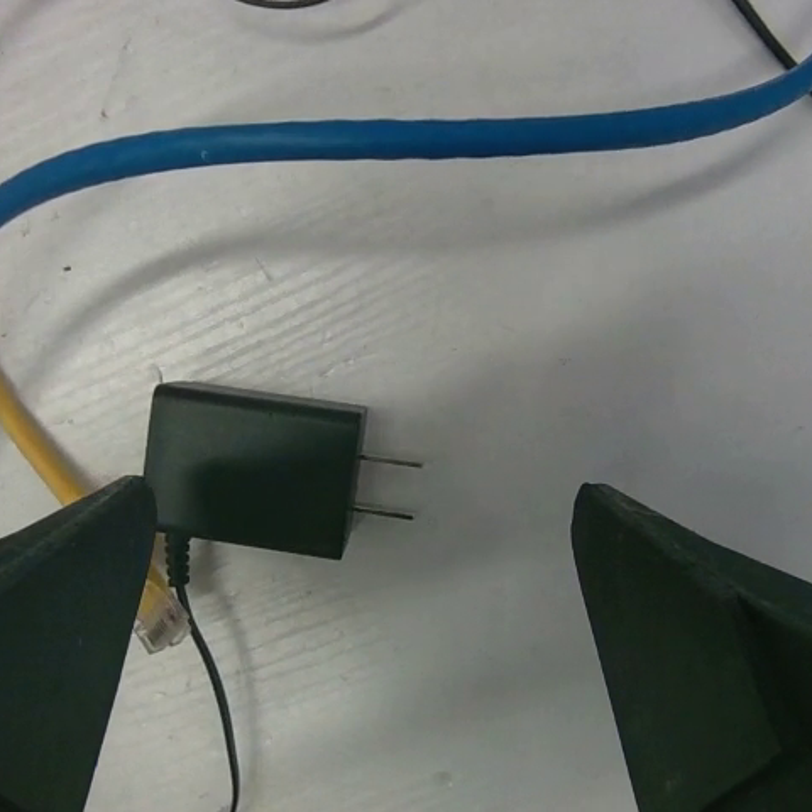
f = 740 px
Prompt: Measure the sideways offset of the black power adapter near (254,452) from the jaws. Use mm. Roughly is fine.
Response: 25 to the left

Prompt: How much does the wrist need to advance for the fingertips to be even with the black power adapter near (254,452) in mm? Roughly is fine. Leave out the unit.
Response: 18

